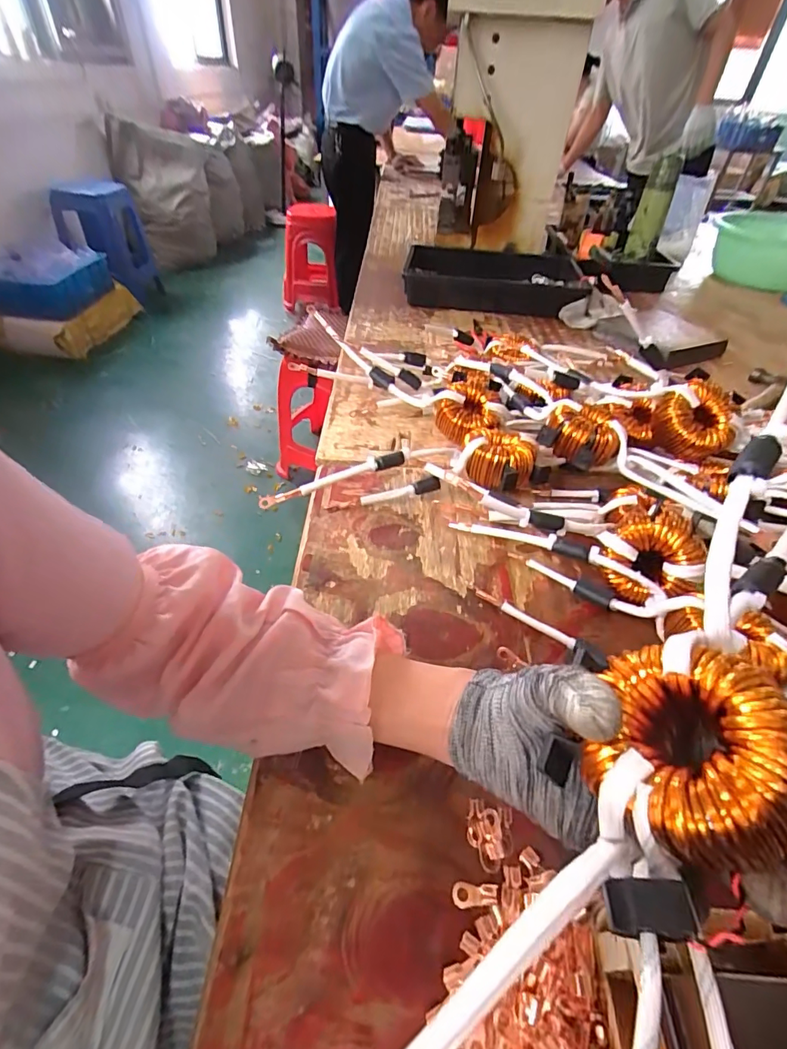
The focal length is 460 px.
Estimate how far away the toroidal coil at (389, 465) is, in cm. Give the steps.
Endpoints: (261, 498), (472, 454)
True size ≈ 22.9 cm
Size in pixels = √((472 − 261)² + (498 − 454)²) = 216 px
Distance from the camera = focal length × true size ÷ size in pixels = 460 × 22.9 ÷ 216 = 48.8 cm
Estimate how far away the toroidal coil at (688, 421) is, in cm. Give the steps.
Endpoints: (651, 424), (733, 424)
True size ≈ 8.4 cm
Size in pixels = 733 − 651 = 82 px
Distance from the camera = focal length × true size ÷ size in pixels = 460 × 8.4 ÷ 82 = 47.1 cm
